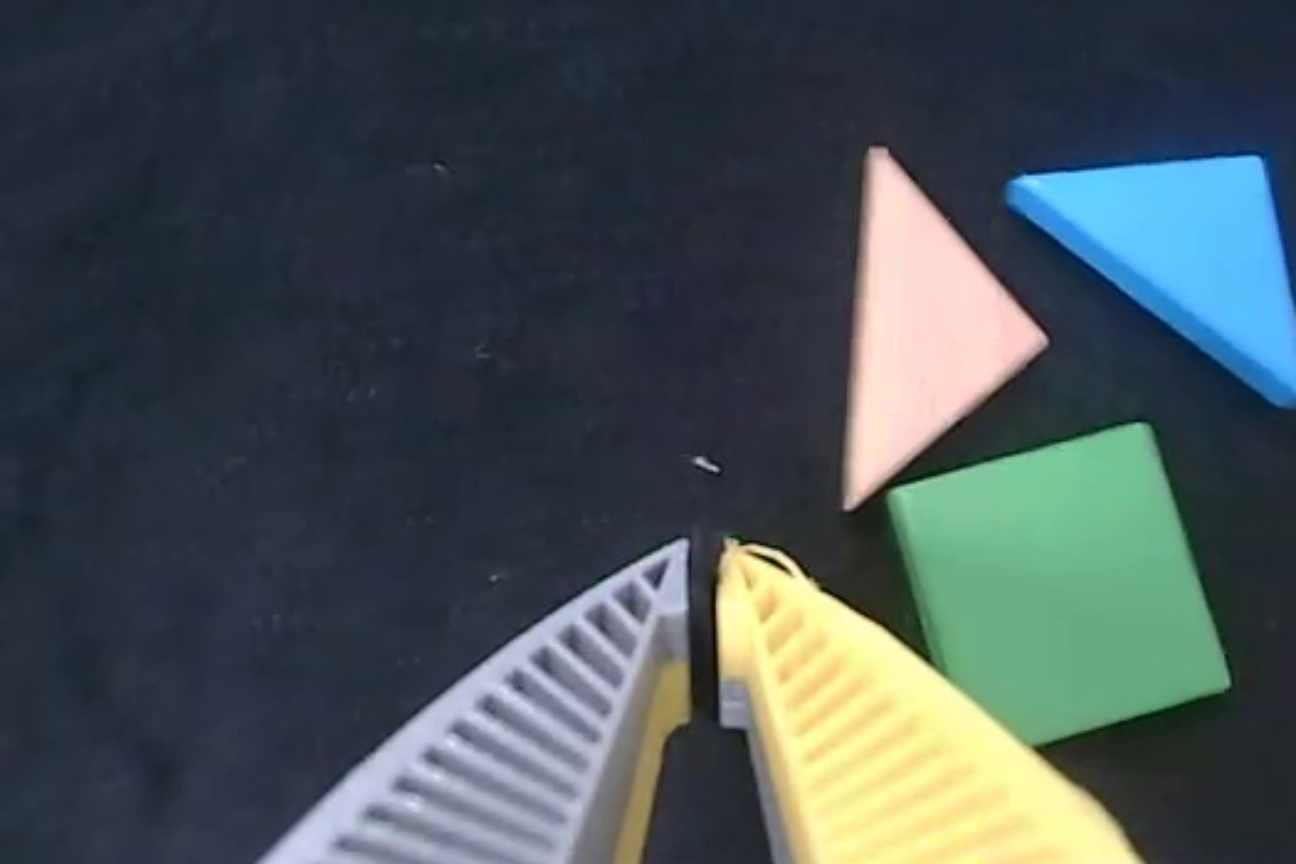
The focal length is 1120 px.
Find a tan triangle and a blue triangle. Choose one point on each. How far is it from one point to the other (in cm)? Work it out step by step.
Tan triangle: pixel (926, 329), depth ≈ 14.6 cm
Blue triangle: pixel (1186, 255), depth ≈ 14.9 cm
Difference in the image plane ≈ 3.6 cm
Depth difference = 14.9 - 14.6 = 0.3 cm
Total distance = √(difference in the image plane² + depth difference²) = √(3.6² + 0.3²) = 3.6 cm
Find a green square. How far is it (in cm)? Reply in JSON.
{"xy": [1060, 578], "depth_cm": 14.1}
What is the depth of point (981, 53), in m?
0.16
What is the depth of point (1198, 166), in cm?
15.1
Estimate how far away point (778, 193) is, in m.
0.16
